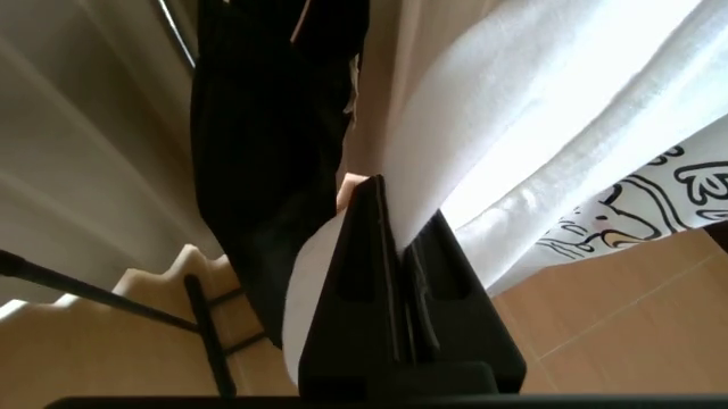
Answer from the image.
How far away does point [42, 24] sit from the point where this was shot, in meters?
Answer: I'd say 0.479 m.
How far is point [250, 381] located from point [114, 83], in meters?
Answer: Around 0.906 m, point to point.
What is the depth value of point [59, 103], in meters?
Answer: The camera is 0.574 m from point [59, 103].
